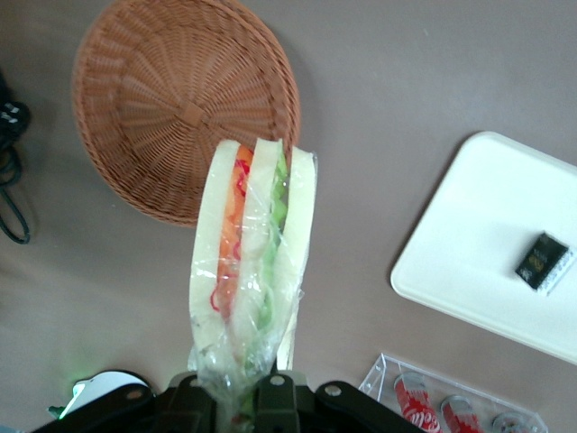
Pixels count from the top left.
Q: How far into the scene is the sandwich at column 253, row 262, counting from the camera? Use a full sentence.
A: In camera coordinates, the sandwich at column 253, row 262 has a depth of 137 mm.
Q: Which one is more in the foreground, the spot at column 216, row 290 or the spot at column 183, row 177? Use a full sentence.
A: Comparing the spot at column 216, row 290 with the spot at column 183, row 177, the nearer to the camera is the spot at column 216, row 290.
Q: camera distance: the spot at column 180, row 400 less than the basket at column 181, row 100? (yes/no)
A: Yes.
Q: If I'm looking through this camera, how far away is the spot at column 8, row 207? Use a full sentence.
A: The distance between the camera and the spot at column 8, row 207 comes out to 563 mm.
Q: depth of the spot at column 202, row 87
Use a full sentence.
A: The spot at column 202, row 87 is at a depth of 466 mm.
Q: What's the depth to the spot at column 235, row 59? Use a full sentence.
A: From the lens, the spot at column 235, row 59 is about 449 mm away.
Q: Judge whether the spot at column 550, row 243 lies more than 200 mm away from the camera. (yes/no)
A: Yes.
